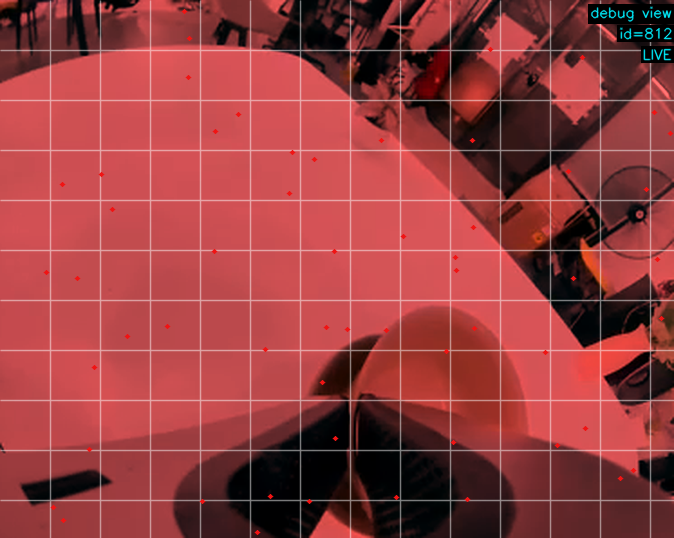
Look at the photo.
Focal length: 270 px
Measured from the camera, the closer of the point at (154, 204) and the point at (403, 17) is the point at (154, 204).
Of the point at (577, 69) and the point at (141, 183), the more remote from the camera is the point at (577, 69).
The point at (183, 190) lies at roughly 234 mm from the camera.
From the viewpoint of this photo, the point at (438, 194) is 435 mm away.
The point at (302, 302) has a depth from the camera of 233 mm.
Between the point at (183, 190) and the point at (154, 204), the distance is 31 mm.
